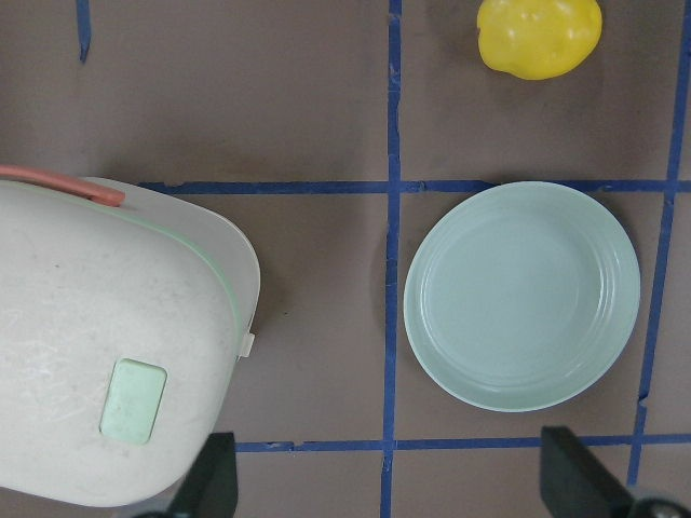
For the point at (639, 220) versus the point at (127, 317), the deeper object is the point at (639, 220).
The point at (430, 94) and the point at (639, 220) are twenty-two centimetres apart.
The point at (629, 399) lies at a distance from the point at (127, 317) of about forty-five centimetres.
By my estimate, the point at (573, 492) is thirteen centimetres from the camera.
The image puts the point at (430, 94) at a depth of forty-one centimetres.
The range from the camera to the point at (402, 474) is forty-eight centimetres.
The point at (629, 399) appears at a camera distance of forty-seven centimetres.
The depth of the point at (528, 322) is forty-five centimetres.
